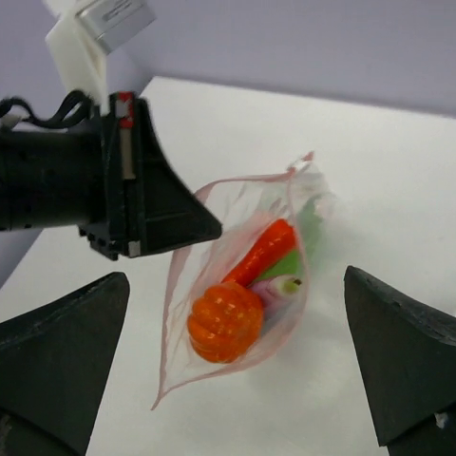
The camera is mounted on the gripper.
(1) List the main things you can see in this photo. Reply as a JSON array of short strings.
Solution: ["black robot gripper fingers", "another robot arm with a black gripper", "translucent bag", "orange pumpkin-shaped item", "long red-orange vegetable-like item", "green item", "pale pink and green item", "white table"]
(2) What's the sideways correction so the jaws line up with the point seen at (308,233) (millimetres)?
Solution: 89 mm right
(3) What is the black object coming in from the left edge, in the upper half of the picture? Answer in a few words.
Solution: Another robot arm's gripper
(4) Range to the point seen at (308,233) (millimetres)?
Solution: 516 mm
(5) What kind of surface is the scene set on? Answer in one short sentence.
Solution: It is set on a plain white tabletop.
